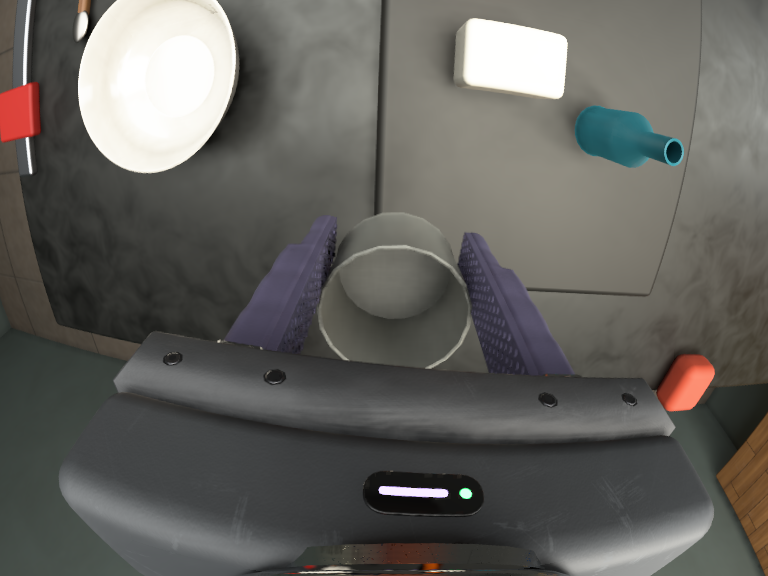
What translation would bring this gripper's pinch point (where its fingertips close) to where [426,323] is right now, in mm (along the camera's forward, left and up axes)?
(7, -16, -45)

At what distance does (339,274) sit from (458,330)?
7.6 centimetres

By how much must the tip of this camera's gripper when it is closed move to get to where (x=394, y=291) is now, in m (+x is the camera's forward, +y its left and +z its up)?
(0.012, 0.002, -0.027)

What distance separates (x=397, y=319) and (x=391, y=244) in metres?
0.081

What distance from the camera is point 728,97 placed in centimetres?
29.7

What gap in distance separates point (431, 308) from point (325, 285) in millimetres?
81

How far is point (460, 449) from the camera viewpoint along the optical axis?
6.0 cm

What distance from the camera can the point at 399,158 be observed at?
0.351m

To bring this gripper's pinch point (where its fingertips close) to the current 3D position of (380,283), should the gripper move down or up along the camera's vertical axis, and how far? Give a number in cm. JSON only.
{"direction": "down", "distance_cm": 2.2}

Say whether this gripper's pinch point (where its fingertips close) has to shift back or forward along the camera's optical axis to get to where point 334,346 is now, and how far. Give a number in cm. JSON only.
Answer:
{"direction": "back", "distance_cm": 2.7}

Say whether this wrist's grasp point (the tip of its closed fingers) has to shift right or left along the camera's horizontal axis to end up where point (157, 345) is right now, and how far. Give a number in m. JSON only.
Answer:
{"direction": "left", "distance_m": 0.060}

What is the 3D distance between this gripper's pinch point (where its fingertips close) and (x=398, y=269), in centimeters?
1.5

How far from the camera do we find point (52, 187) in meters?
0.384

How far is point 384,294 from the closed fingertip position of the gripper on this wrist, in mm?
33

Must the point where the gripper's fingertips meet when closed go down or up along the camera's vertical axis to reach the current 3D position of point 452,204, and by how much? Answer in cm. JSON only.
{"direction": "up", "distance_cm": 6.1}

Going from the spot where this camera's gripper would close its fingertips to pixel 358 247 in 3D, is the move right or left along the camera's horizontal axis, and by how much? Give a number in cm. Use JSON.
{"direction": "left", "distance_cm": 1.9}

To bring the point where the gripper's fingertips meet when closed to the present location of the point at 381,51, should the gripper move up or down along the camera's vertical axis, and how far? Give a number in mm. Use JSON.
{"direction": "up", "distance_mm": 199}

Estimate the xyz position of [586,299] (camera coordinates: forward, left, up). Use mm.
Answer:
(449, -271, -15)

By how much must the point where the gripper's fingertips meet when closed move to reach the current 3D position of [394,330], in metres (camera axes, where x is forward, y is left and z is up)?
(0.011, 0.002, -0.050)

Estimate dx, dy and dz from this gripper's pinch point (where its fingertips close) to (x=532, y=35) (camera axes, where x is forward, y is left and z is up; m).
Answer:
(0.030, -0.112, 0.179)
